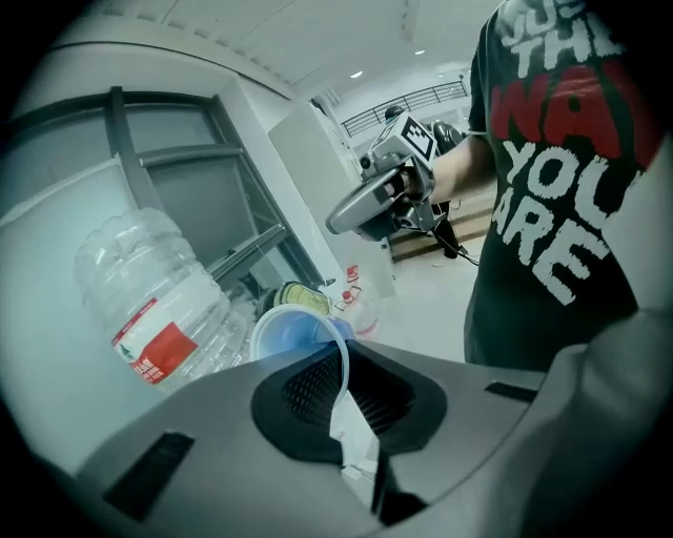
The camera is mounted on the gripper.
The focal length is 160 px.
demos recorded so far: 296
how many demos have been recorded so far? 296 demos
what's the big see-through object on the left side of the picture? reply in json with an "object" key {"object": "plastic bottle"}
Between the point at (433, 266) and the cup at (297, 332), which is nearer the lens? The cup at (297, 332)
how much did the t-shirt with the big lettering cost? can't tell from the photo
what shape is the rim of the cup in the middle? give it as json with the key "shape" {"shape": "round"}
